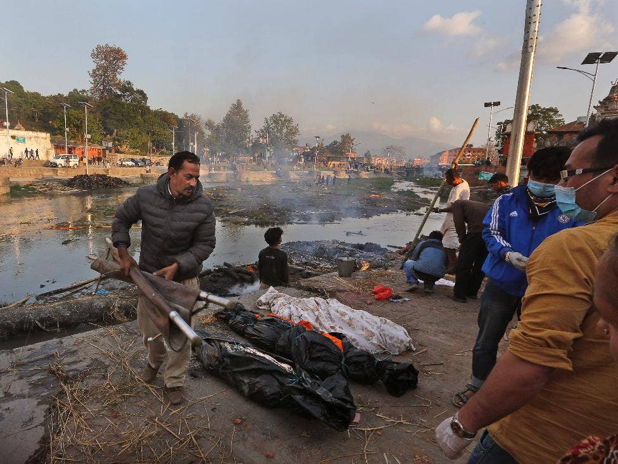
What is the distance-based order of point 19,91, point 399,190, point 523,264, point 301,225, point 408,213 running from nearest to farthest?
point 523,264, point 301,225, point 408,213, point 399,190, point 19,91

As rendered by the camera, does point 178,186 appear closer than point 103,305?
Yes

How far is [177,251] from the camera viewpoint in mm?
3126

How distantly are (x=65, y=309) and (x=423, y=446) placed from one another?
5.50 metres

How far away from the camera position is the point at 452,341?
423 cm

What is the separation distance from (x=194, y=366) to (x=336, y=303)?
1961 mm

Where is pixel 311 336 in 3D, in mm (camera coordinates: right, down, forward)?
(22, 1005, 3299)

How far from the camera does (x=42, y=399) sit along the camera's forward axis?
2.82m

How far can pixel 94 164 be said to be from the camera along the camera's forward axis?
4319 centimetres

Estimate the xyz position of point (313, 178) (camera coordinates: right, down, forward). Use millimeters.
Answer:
(720, -7939, 51026)

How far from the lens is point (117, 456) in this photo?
2342mm

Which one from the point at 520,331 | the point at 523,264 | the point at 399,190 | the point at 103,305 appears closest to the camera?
the point at 520,331

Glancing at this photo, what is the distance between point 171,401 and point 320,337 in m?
1.38

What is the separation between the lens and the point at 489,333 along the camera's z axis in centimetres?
287

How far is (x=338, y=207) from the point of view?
2505 cm

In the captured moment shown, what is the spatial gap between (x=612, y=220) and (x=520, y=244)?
183 cm

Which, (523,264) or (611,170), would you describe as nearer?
(611,170)

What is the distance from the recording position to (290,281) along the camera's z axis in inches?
326

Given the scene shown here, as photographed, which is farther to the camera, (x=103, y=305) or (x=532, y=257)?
(x=103, y=305)

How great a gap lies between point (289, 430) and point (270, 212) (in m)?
19.0

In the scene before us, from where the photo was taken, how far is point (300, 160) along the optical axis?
260ft

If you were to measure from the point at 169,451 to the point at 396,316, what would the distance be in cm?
340

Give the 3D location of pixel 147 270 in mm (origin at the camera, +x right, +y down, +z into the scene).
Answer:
(-1497, 361, 3208)
